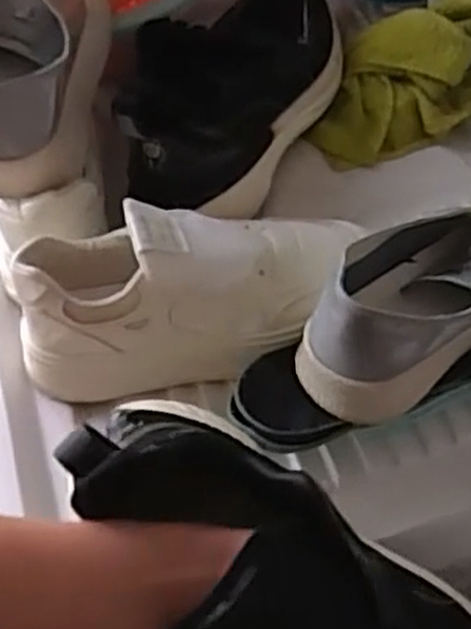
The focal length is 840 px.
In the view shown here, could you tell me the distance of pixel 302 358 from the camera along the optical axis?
53.7cm

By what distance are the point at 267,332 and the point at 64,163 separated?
0.194 m

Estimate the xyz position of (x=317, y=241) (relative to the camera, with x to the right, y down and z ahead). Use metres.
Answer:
(0.059, -0.052, 0.592)

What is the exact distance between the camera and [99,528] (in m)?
0.412

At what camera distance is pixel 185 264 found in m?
0.544

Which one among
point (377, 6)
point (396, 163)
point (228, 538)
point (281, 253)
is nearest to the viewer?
point (228, 538)

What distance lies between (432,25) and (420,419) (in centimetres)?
39.5

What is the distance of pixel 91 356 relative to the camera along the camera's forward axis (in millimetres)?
578

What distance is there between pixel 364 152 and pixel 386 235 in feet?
0.782

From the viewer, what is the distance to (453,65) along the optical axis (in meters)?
0.743

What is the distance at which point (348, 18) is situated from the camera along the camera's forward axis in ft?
2.851

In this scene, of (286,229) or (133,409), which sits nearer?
(133,409)

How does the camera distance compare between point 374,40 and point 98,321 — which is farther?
point 374,40

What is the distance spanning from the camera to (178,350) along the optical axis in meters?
0.578

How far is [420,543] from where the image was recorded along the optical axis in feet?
1.739

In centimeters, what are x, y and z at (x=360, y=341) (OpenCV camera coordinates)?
(7.2, 1.6, 47.8)

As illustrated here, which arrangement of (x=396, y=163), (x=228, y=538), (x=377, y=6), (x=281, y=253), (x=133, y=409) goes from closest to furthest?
(x=228, y=538)
(x=133, y=409)
(x=281, y=253)
(x=396, y=163)
(x=377, y=6)

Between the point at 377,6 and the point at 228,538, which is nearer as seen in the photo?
the point at 228,538

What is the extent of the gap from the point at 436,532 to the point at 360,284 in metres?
0.169

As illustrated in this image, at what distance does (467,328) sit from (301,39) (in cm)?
37.1

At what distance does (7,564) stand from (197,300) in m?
0.219

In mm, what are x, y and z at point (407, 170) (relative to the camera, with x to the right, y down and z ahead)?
(154, -130, 740)

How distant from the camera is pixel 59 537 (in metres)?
0.403
